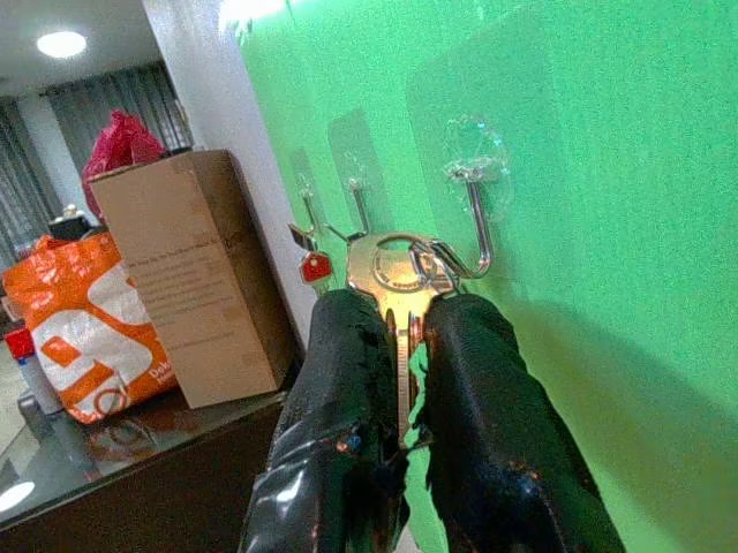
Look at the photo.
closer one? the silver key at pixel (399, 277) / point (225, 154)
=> the silver key at pixel (399, 277)
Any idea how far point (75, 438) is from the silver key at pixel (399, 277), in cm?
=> 93.4 centimeters
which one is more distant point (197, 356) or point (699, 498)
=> point (197, 356)
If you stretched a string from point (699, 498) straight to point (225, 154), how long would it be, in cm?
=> 77.9 centimeters
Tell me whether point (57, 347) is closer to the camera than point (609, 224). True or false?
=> false
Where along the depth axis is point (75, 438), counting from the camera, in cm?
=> 81.7 centimeters
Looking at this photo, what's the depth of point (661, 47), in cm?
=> 6.2 centimeters
